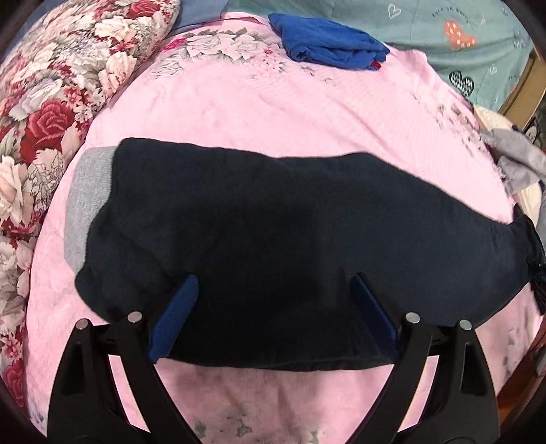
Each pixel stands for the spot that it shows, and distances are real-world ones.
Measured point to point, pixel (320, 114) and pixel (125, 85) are 30 cm apart.
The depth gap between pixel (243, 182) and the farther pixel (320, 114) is 10 cm.
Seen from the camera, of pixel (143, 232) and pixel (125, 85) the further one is pixel (125, 85).
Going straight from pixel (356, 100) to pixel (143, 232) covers 32 cm.
